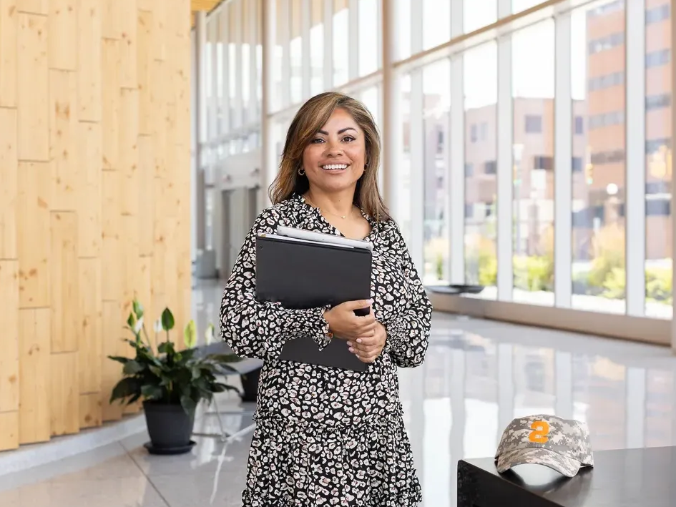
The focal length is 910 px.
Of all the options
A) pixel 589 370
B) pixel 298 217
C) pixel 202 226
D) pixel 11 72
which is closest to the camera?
pixel 298 217

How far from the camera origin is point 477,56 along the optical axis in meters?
16.7

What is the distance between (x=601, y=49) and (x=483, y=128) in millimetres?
3374

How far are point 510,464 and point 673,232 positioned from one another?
390 inches

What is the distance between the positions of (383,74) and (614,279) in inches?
284

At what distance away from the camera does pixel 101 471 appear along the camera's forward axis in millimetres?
5575

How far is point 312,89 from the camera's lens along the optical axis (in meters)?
23.4

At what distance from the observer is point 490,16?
1588 centimetres

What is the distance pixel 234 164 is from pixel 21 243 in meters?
24.0

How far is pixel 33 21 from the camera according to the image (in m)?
5.69

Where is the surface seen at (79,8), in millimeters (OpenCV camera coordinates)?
(-1732, -1641, 6073)

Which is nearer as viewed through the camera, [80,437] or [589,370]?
[80,437]

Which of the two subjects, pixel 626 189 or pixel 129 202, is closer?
pixel 129 202

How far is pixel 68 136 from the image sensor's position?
598 cm

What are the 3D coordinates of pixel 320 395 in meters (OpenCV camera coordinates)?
(-0.05, 0.37, 2.41)

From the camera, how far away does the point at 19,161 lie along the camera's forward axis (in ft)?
18.6

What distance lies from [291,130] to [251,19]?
26845 mm

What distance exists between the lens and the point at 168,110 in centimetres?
706

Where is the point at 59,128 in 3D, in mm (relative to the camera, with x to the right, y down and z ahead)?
(-1818, -818, 5932)

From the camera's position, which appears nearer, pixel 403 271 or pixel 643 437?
pixel 403 271

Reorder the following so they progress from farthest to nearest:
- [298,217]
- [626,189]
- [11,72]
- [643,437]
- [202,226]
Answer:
[202,226] → [626,189] → [643,437] → [11,72] → [298,217]

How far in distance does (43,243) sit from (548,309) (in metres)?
10.3

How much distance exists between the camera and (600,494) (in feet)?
5.76
